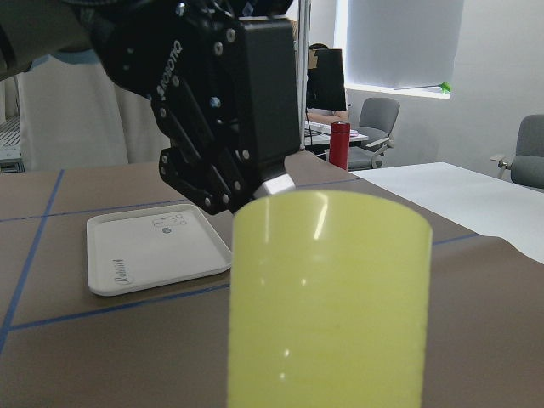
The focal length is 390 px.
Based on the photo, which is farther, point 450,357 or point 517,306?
point 517,306

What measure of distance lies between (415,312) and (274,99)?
0.127 m

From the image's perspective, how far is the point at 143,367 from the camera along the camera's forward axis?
1.419 ft

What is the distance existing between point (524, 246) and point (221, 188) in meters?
0.966

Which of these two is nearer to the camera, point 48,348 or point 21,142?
point 48,348

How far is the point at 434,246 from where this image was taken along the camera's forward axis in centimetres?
71.9

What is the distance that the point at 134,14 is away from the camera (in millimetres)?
242

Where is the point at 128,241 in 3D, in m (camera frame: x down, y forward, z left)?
(0.072, 0.720, 0.264)

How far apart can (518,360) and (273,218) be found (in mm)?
449

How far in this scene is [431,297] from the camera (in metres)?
0.564

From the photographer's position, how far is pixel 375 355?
12.9cm

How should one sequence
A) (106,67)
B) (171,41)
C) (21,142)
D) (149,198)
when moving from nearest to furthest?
(171,41)
(106,67)
(149,198)
(21,142)

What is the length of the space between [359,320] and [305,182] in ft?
3.141

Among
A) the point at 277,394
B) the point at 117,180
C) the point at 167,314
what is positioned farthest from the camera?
the point at 117,180

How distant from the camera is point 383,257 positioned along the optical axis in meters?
0.134

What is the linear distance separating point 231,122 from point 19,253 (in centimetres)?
62.6

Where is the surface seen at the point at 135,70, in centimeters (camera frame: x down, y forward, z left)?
(-8.9, 26.4, 9.2)

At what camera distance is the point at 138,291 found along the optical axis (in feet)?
1.881

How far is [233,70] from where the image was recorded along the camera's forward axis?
0.672 feet

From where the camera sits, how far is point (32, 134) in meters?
1.596

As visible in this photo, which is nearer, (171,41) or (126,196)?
(171,41)

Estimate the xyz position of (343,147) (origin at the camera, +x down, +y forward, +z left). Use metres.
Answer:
(-0.183, 1.298, -0.234)

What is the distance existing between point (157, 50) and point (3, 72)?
153 mm
